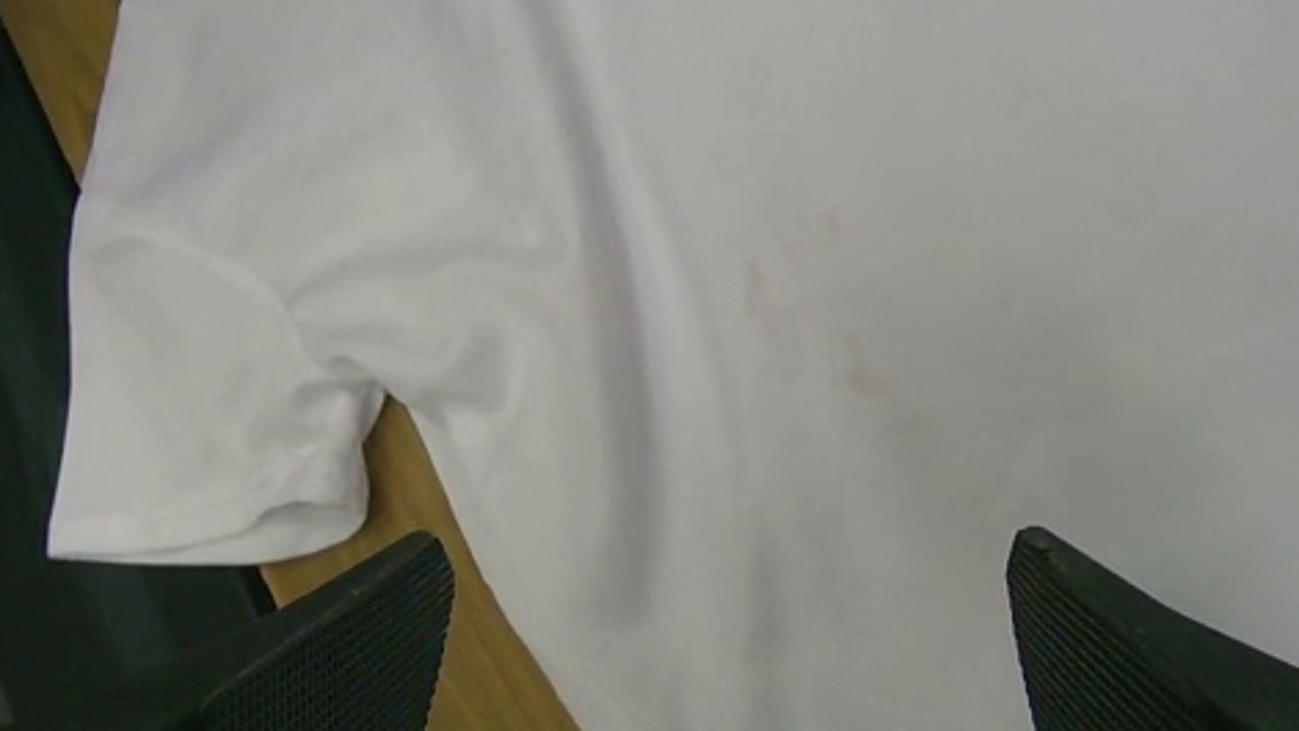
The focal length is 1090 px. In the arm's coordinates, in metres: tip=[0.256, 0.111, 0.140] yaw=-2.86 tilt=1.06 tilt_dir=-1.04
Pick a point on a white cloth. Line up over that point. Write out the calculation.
White cloth: pixel (842, 166)
Going straight down, the gripper lands at: (954, 555)
Error right in the picture ≈ -0.027 m
Error up in the picture ≈ 0.102 m
Picture right, in the arm's axes = (cos(yaw), sin(yaw)) = (cos(-2.86), sin(-2.86)) = (-0.961, -0.278)
Picture up, in the arm's axes = (-sin(yaw), cos(yaw)) = (0.278, -0.961)
Move = error right × picture right + error up × picture up = -0.027 × (-0.961, -0.278) + 0.102 × (0.278, -0.961) = (0.054, -0.091) m
New position = tip + move = (0.256, 0.111) + (0.054, -0.091) = (0.310, 0.020) m
Length of the move = √(0.054² + (-0.091)²) = 0.106 m
Already lined up (within 0.02 m)? 0.106 ≥ 0.02, so no
